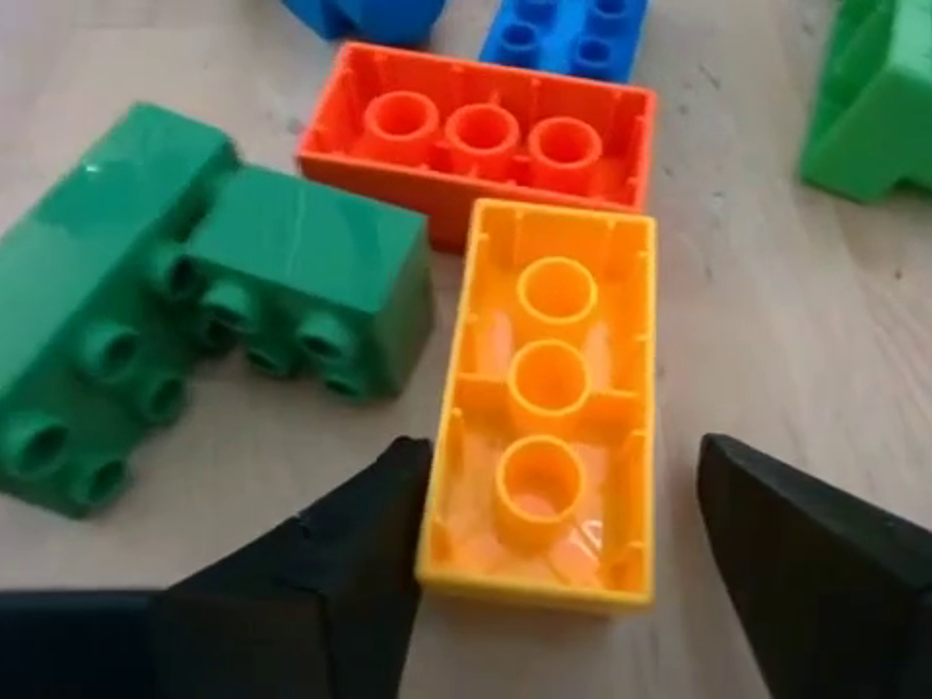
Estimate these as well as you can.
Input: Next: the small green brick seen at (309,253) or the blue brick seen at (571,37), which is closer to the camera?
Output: the small green brick
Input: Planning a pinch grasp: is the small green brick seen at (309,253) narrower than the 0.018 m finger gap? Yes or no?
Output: no
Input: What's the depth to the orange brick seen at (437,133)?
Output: 0.123 m
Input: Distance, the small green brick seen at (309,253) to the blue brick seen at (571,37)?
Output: 0.083 m
